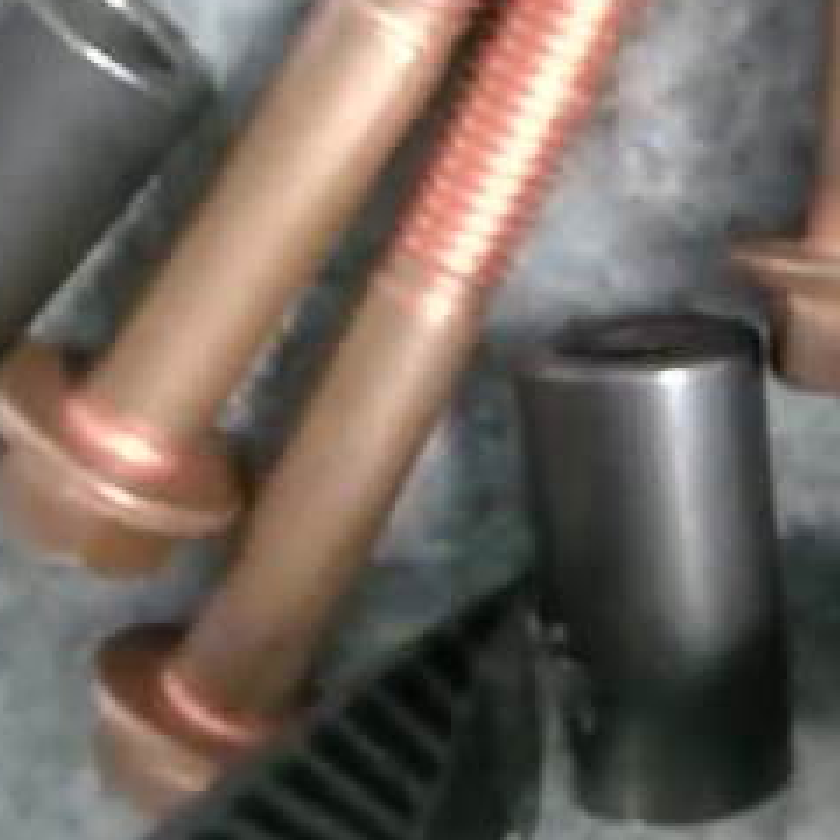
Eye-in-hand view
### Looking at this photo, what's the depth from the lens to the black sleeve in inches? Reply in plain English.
5 in, roughly.

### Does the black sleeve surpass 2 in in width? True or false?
false

